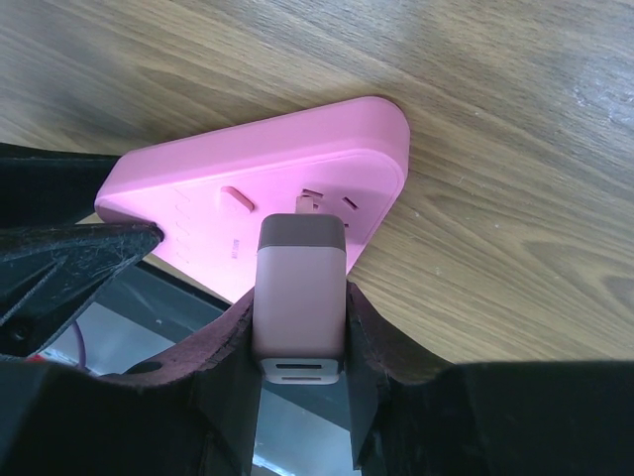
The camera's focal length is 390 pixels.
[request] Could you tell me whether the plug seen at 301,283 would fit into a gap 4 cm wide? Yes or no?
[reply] Yes.
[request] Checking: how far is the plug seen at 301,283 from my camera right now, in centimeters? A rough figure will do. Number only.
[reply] 11
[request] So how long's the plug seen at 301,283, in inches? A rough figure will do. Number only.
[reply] 2
